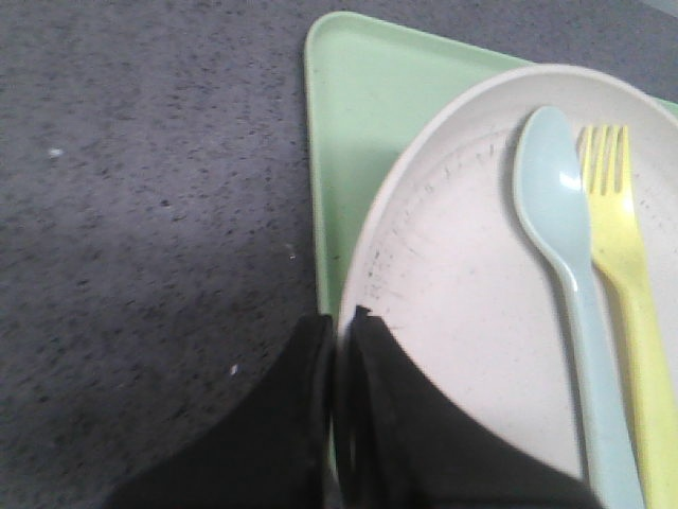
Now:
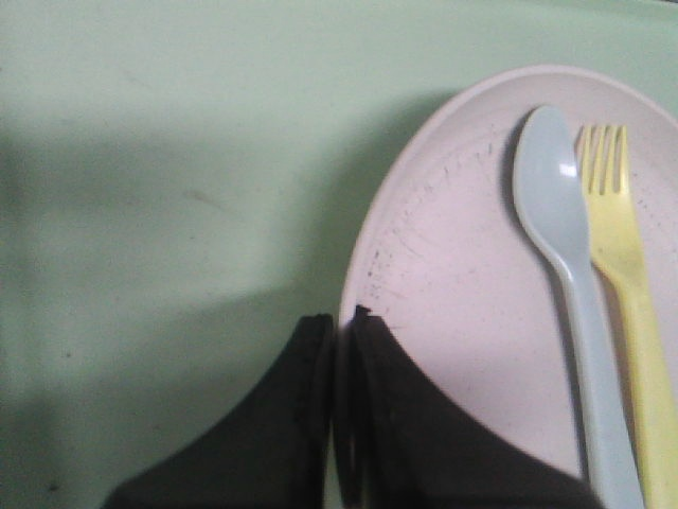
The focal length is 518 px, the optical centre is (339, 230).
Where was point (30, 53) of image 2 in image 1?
[327, 77]
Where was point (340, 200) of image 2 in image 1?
hidden
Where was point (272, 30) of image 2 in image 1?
[428, 82]
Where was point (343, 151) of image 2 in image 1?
hidden
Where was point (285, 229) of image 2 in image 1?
hidden
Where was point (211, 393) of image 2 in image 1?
hidden
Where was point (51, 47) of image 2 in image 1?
[335, 76]
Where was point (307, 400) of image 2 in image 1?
on the gripper
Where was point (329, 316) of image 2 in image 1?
on the gripper
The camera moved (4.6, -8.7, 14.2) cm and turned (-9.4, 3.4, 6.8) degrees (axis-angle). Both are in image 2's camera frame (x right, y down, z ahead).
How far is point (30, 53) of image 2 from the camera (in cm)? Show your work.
Match in image 1: (327, 77)
Lens distortion: small
Without the rotation = (327, 77) rotated by (9.4, -3.4, -6.8) degrees = (270, -17)
Disparity in x = 270 - 30 = 240 px
Pixels from centre = 270 - 339 = -69 px
Depth = (focal length · move right - pixels from centre · move ahead) / disparity = (518 · 4.6 - (-69) · 14.2) / 240 = (2382.8 - (-979.8)) / 240 = 3362.6 / 240 = 14.0 cm
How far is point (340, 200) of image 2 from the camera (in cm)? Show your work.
Match in image 1: hidden, so can't triangulate
Estimated depth ≈ 17.3 cm
